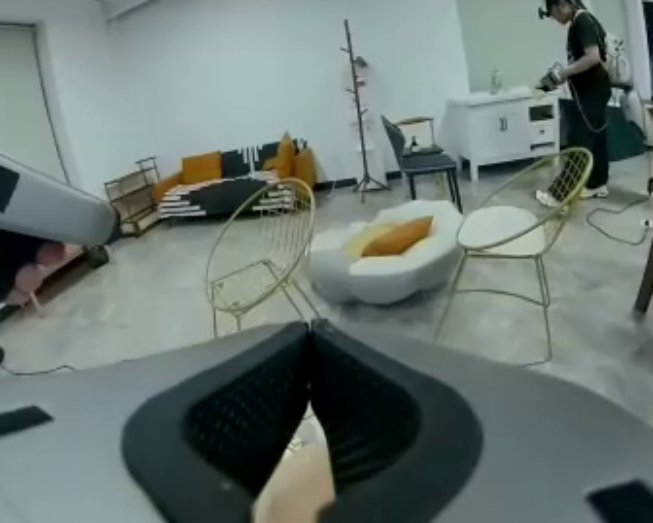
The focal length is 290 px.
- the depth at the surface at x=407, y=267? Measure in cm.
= 120.8
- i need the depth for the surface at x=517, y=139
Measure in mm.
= 2385
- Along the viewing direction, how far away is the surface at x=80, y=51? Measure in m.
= 2.080
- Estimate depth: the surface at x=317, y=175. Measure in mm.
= 3181
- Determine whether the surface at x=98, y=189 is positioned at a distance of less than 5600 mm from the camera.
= Yep.
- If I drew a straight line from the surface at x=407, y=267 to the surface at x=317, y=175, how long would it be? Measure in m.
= 2.239
